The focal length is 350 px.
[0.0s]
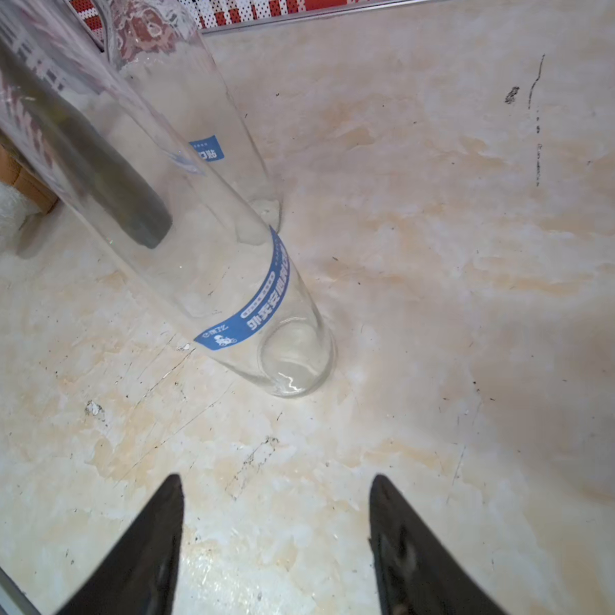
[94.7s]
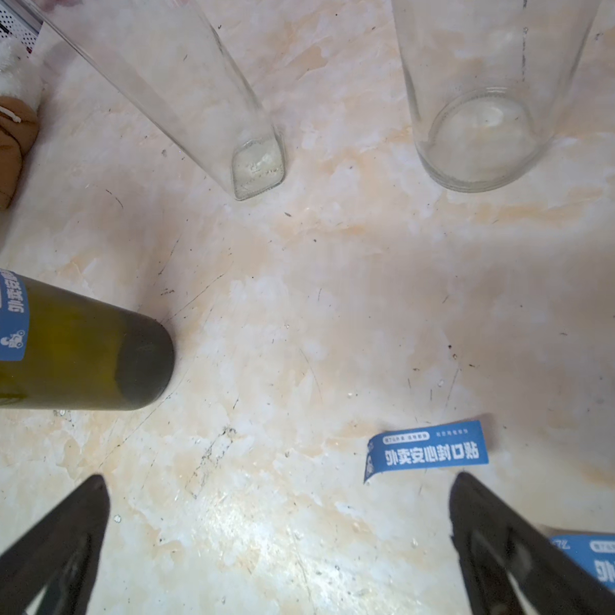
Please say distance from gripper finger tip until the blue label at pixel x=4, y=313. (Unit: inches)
7.1
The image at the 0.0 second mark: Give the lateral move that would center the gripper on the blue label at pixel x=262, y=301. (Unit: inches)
left by 0.2
